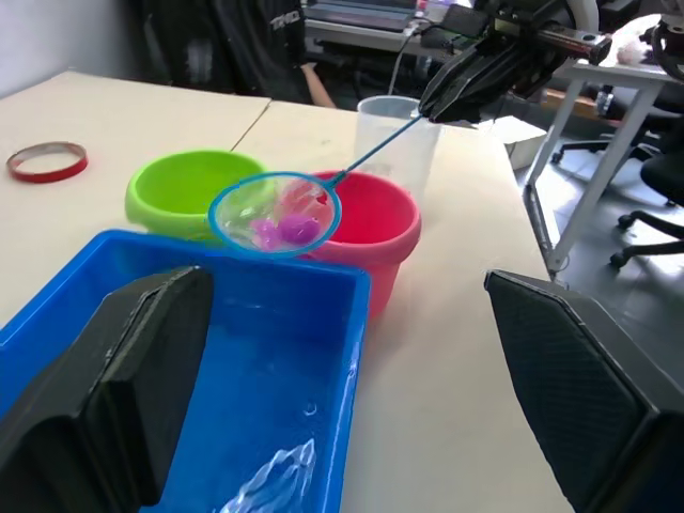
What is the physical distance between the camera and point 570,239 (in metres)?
1.314

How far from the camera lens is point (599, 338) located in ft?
0.208

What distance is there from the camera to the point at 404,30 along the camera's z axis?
1.103 m

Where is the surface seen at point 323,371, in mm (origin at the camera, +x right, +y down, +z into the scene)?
(-10, 72, 265)

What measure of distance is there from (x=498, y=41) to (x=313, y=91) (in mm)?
902

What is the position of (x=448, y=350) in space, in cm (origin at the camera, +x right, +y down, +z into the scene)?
(7.9, 6.7, 30.4)

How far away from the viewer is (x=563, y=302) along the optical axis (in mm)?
72

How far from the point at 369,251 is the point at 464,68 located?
12.4cm

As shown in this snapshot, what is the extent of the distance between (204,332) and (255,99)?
2.204ft

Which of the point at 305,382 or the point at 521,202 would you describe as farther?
the point at 521,202

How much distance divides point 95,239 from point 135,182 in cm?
5.2

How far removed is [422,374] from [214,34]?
0.843 metres

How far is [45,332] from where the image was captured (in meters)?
0.227

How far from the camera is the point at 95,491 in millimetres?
56

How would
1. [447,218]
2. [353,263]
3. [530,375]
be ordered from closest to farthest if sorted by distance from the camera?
[530,375] < [353,263] < [447,218]

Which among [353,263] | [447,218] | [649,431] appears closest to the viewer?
[649,431]

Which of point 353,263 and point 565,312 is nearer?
point 565,312

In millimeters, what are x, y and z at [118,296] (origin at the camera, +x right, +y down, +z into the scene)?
(-37, 7, 70)

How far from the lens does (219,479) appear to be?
8.21 inches

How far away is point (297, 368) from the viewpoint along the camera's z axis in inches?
10.47

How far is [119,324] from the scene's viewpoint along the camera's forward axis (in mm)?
63

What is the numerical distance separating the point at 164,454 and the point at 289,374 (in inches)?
7.87

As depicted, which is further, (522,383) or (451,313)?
(451,313)
